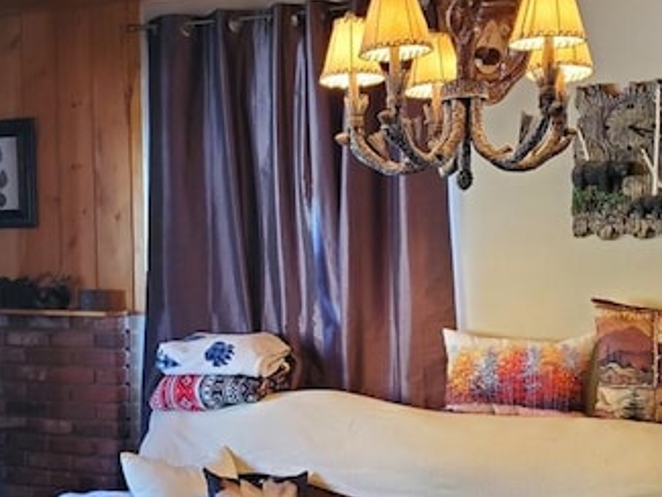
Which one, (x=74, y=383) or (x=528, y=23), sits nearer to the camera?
(x=528, y=23)

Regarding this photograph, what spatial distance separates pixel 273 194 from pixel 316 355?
59cm

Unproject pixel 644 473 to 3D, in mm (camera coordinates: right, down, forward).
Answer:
(853, 615, 2777)

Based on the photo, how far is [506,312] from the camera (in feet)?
11.0

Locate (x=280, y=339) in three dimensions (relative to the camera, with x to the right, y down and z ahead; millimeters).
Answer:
(-179, 317, 3497)

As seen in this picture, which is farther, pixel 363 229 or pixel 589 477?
pixel 363 229

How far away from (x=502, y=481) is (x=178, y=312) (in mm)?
1398

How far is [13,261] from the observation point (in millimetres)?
4116

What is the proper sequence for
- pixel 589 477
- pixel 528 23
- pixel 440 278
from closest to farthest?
pixel 528 23 → pixel 589 477 → pixel 440 278

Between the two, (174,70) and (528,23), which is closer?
(528,23)

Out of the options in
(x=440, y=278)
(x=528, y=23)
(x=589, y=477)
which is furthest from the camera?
(x=440, y=278)

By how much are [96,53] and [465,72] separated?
2004 mm

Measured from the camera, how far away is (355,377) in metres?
3.44

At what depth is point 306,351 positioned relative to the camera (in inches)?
138

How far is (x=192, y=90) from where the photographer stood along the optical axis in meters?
3.74

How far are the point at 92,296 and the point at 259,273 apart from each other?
73 cm

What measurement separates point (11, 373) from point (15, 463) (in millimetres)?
370

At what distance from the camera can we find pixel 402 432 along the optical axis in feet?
10.2

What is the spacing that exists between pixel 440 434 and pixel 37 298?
1.79 metres

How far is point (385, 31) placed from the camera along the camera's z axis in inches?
86.6

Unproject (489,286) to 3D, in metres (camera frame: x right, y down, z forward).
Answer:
(0.52, 0.13, 3.36)

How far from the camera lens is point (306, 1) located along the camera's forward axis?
11.8ft

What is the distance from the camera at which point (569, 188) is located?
128 inches
